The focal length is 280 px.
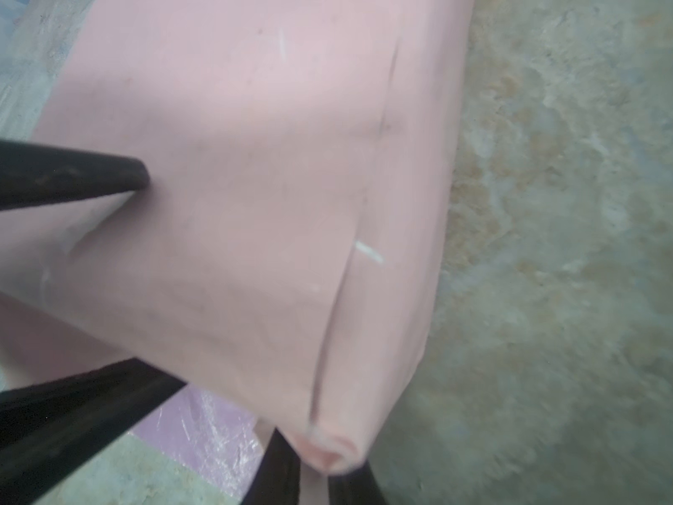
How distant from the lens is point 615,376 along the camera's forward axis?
0.095 metres

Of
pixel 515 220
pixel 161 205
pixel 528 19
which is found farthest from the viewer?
pixel 528 19

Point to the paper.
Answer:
(258, 197)

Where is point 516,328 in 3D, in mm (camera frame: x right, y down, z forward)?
(63, 25, 105)

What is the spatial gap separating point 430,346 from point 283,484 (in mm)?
71

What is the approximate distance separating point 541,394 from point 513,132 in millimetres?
94

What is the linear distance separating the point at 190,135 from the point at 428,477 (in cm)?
12.8

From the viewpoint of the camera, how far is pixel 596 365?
0.318 feet

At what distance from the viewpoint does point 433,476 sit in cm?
10.0

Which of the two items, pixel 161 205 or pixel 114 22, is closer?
pixel 161 205

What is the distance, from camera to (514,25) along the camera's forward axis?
0.138m

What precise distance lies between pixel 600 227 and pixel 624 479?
0.236ft

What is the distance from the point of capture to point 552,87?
0.410 ft

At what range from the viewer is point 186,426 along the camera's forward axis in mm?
132

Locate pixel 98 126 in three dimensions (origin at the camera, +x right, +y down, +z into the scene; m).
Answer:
(-0.082, -0.041, 0.091)

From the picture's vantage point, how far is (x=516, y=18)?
0.138 meters

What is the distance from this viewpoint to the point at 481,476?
0.317ft

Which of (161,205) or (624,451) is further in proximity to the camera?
(624,451)
